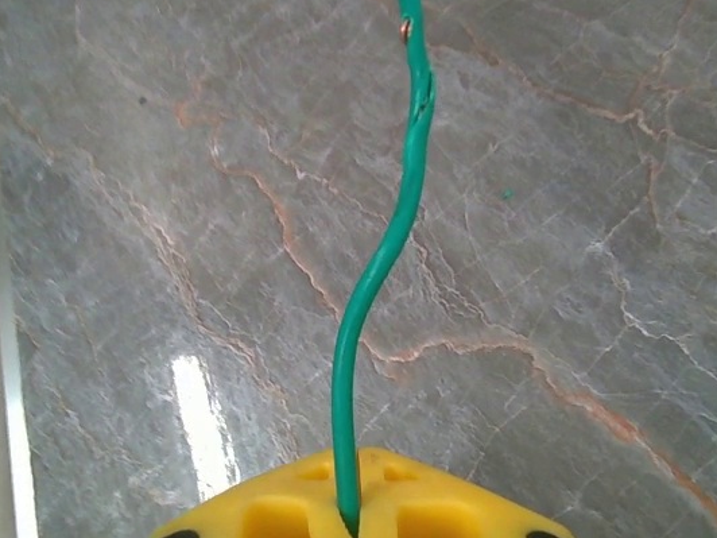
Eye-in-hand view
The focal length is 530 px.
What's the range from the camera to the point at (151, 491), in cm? About 16.5 centimeters
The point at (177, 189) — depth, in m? About 0.210 meters
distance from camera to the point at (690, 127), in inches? About 7.1 inches
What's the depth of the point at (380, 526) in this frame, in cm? About 6.5 centimeters
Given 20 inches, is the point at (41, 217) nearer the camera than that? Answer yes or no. Yes
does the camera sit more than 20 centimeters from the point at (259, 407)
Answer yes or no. No
